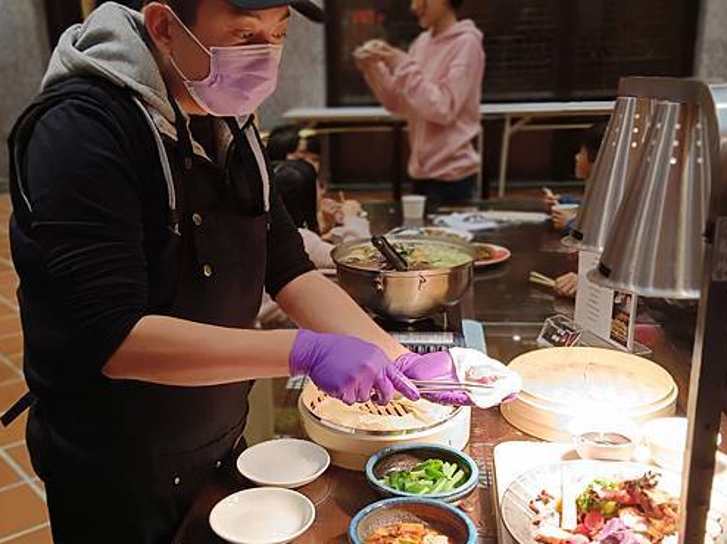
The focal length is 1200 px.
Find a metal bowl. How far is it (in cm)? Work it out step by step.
Position in the image: (405, 284)
Edges: (339, 281), (470, 283)
Apparent size = sqrt((470 - 339)^2 + (283 - 281)^2) = 131 px
Actual size ≈ 21.8 cm
Distance = focal length * actual size / apparent size = 1200 * 21.8 / 131 = 199.7 cm
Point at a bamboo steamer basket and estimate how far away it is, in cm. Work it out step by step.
Position in the image: (586, 390)
Edges: (502, 405), (674, 383)
Apparent size = sqrt((674 - 502)^2 + (405 - 383)^2) = 173 px
Actual size ≈ 25.3 cm
Distance = focal length * actual size / apparent size = 1200 * 25.3 / 173 = 175.5 cm
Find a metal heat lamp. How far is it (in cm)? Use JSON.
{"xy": [686, 263], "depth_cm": 115.7}
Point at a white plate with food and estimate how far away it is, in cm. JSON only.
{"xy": [620, 525], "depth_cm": 136.2}
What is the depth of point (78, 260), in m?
1.37
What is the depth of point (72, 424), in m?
1.57
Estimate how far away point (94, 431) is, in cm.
157.0
